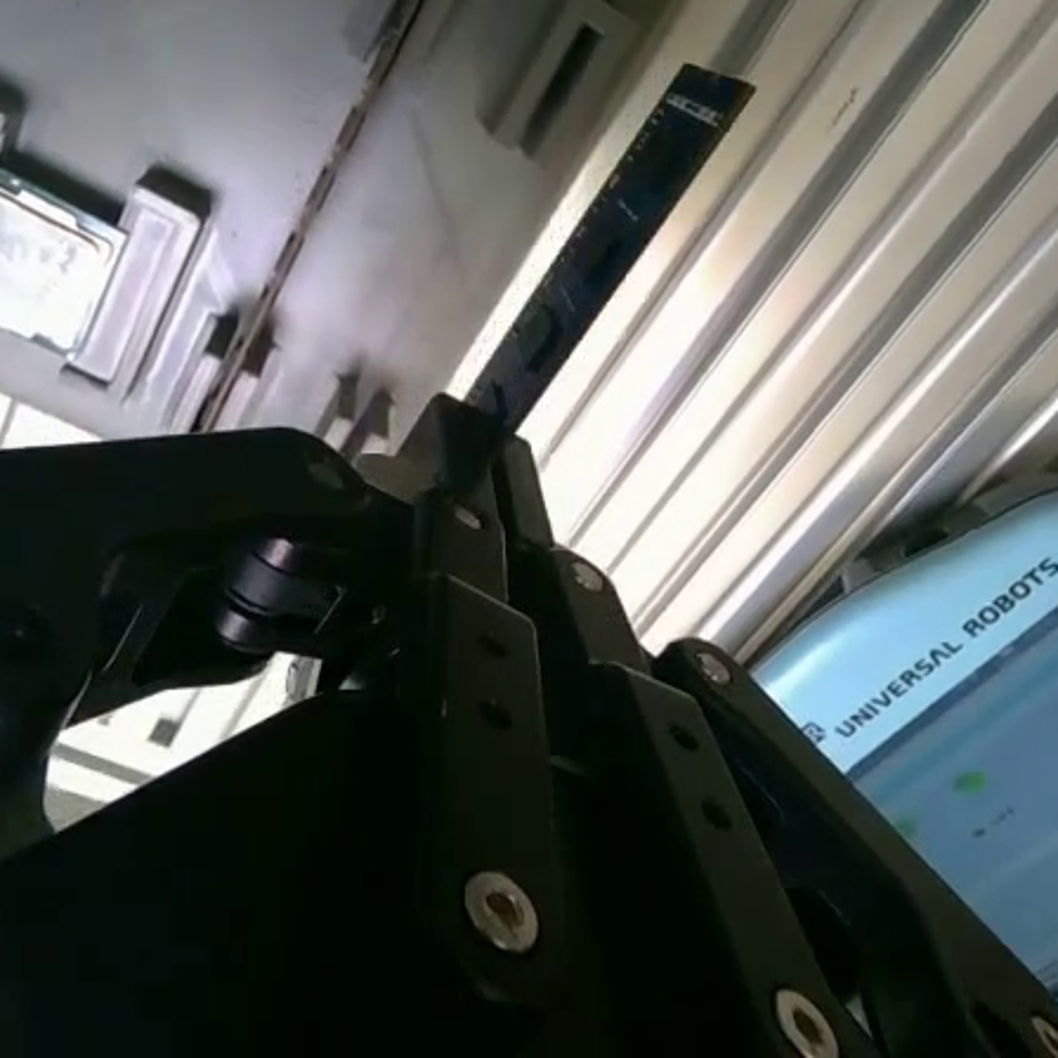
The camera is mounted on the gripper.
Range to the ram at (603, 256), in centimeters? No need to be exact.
14

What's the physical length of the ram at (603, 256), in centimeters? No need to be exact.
6

